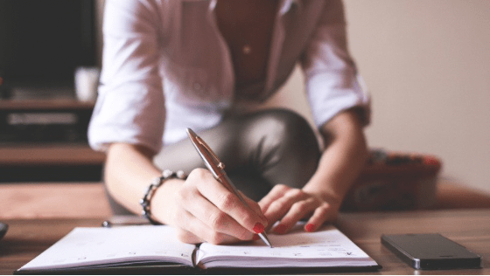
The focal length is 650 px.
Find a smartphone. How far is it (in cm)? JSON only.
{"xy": [430, 251], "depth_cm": 54.7}
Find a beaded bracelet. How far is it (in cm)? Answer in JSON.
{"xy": [154, 188], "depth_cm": 66.2}
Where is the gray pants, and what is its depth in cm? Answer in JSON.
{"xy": [252, 153], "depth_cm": 83.0}
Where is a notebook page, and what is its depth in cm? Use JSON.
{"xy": [288, 251], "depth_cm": 54.6}
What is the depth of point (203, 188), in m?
0.561
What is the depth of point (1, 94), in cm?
200.3
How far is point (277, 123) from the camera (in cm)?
81.5
